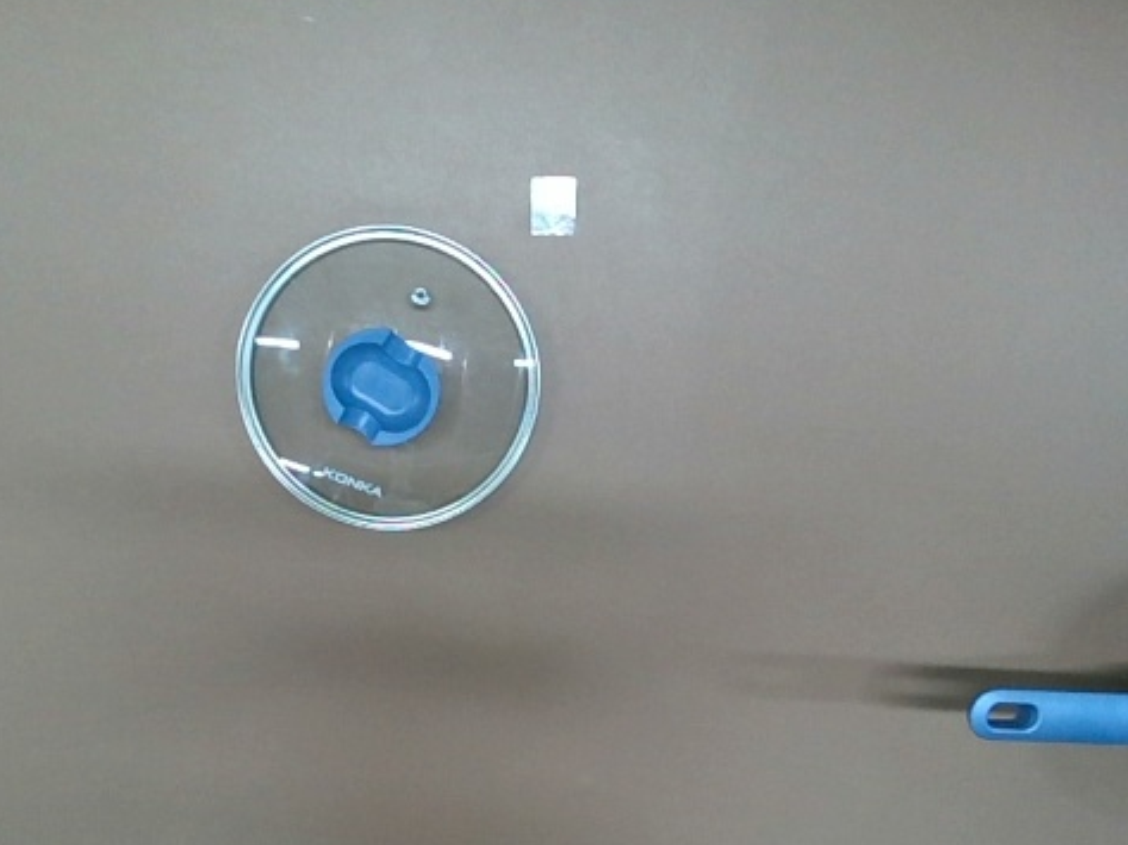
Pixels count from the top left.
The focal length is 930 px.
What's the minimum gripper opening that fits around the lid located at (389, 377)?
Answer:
Roughly 17.1cm.
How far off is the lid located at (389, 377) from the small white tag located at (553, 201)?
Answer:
It's about 14.0cm.
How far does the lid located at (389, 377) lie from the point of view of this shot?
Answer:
Estimated at 47.8cm.
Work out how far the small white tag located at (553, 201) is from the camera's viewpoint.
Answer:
That's 51.1cm.
